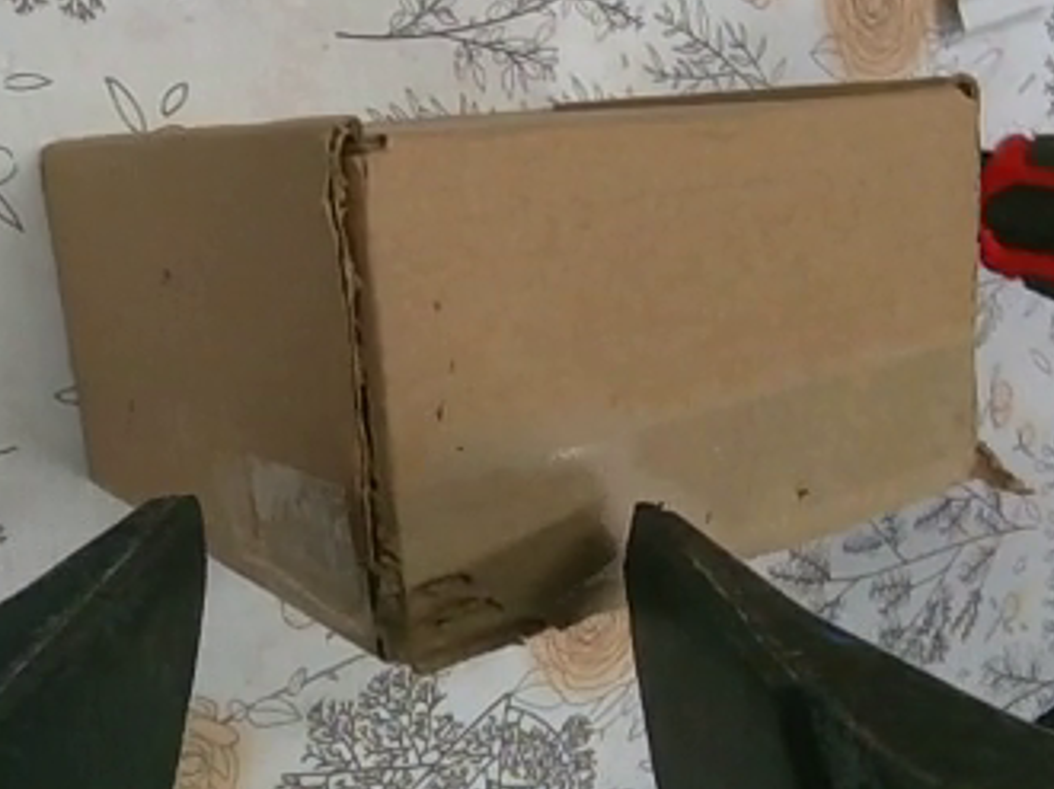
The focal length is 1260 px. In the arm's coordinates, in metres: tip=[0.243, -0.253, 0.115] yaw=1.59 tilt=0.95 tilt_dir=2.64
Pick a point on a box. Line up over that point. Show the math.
Box: pixel (420, 352)
Where the gripper would land: (414, 533)
Offset right in the picture ≈ -0.007 m
Offset up in the picture ≈ 0.023 m
Picture right, in the arm's axes = (cos(yaw), sin(yaw)) = (cos(1.59), sin(1.59)) = (-0.019, 1.000)
Picture up, in the arm's axes = (-sin(yaw), cos(yaw)) = (-1.000, -0.019)
Move = offset right × picture right + offset up × picture up = -0.007 × (-0.019, 1.000) + 0.023 × (-1.000, -0.019) = (-0.023, -0.007) m
New position = tip + move = (0.243, -0.253) + (-0.023, -0.007) = (0.220, -0.260) m
Length of the move = √((-0.023)² + (-0.007)²) = 0.024 m
Lined up before moving (within 0.02 m)? 0.024 ≥ 0.02, so no
